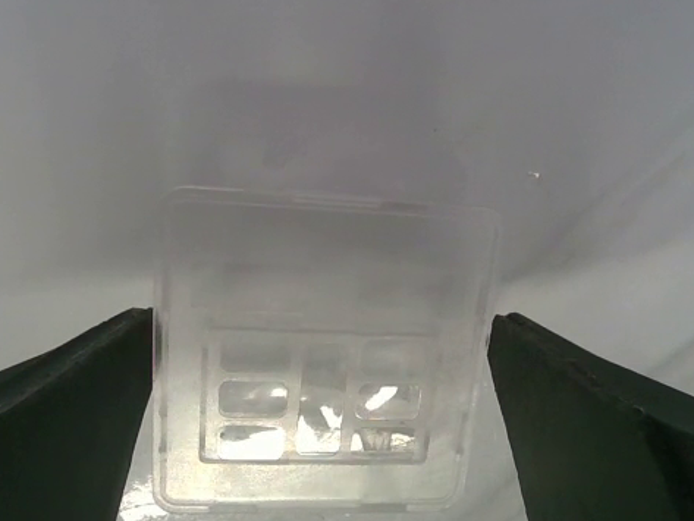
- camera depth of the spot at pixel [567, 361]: 11cm
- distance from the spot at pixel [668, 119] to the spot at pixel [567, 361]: 9cm
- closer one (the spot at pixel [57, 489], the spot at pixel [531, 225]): the spot at pixel [57, 489]
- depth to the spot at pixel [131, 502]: 19cm
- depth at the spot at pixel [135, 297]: 17cm
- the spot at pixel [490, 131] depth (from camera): 16cm
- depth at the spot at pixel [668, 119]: 16cm
